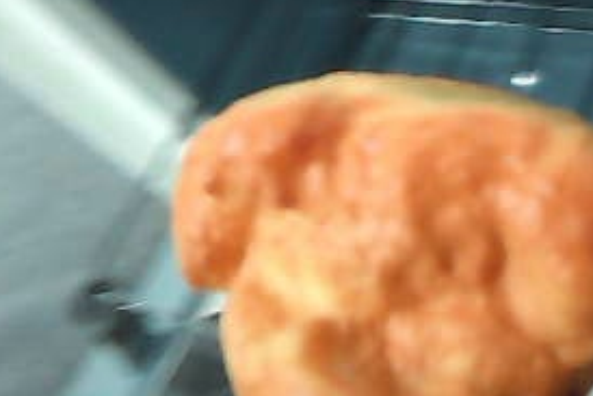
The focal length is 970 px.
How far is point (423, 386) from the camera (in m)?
0.085
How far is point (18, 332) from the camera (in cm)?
41.9
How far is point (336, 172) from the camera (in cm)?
9.0
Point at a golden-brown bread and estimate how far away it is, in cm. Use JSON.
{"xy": [429, 247], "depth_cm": 8.6}
